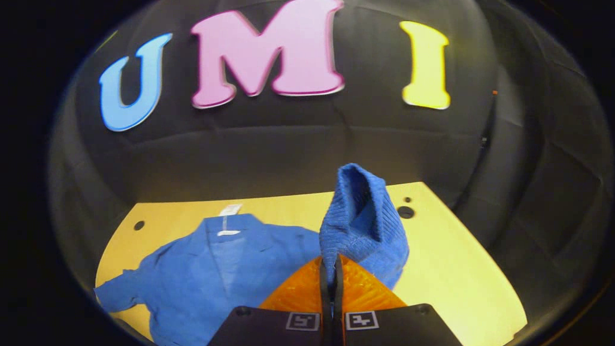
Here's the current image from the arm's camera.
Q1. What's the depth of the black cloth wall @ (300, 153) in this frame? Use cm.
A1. 51.1 centimeters.

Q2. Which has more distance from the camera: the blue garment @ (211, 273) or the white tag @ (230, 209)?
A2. The white tag.

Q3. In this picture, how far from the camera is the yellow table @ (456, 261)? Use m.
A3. 0.262 meters.

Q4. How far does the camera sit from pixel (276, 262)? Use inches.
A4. 12.8 inches.

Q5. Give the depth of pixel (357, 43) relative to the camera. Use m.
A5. 0.332 meters.

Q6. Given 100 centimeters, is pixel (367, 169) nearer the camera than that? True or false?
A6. True.

